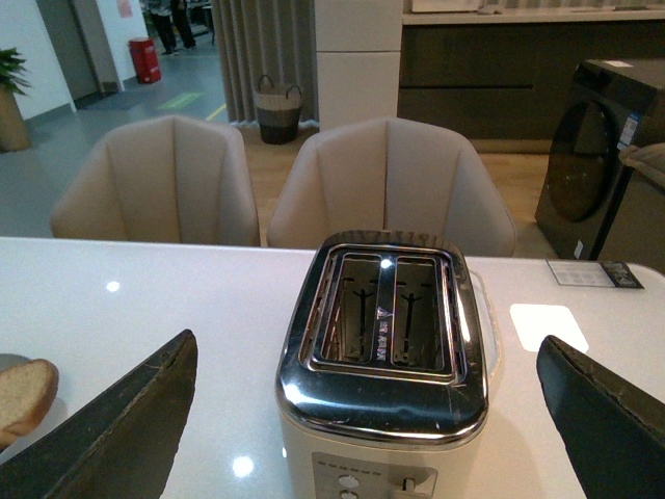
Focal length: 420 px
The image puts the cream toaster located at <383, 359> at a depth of thirty centimetres.
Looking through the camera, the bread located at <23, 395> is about forty-two centimetres away.
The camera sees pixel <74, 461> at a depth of six centimetres.
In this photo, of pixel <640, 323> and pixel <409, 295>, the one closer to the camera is pixel <409, 295>.
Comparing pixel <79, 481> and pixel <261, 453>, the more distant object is pixel <261, 453>.
